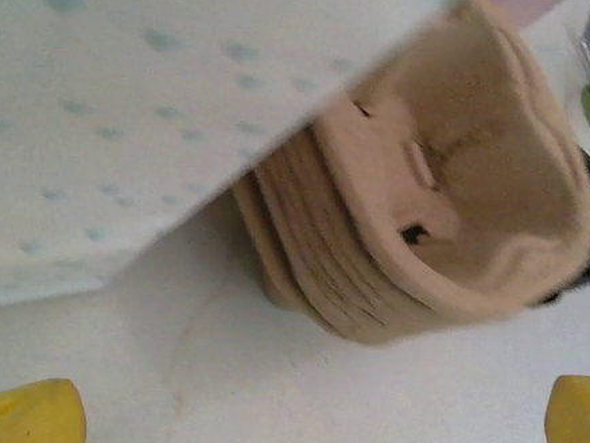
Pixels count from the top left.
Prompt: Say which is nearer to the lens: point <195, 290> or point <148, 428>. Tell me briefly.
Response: Between point <195, 290> and point <148, 428>, the one more in the foreground is point <148, 428>.

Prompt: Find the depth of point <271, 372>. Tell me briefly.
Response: From the viewpoint of this photo, point <271, 372> is 182 mm away.

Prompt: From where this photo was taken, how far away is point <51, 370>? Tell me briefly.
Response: The distance between the lens and point <51, 370> is 145 mm.

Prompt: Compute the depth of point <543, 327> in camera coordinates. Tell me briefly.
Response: From the viewpoint of this photo, point <543, 327> is 278 mm away.

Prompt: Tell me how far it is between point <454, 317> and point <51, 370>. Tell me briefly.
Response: The estimated distance from point <51, 370> to point <454, 317> is 107 mm.

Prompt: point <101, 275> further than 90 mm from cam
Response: yep

